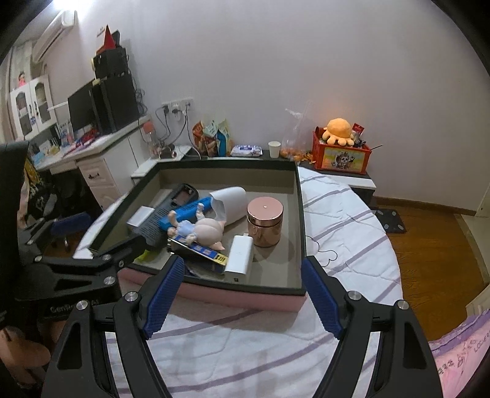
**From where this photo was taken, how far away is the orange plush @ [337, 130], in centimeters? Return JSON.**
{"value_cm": 86.7}

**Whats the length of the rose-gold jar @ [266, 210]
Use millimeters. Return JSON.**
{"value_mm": 67}

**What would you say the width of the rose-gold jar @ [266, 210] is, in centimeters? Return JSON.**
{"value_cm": 4.3}

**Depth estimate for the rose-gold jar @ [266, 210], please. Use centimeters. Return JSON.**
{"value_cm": 23.2}

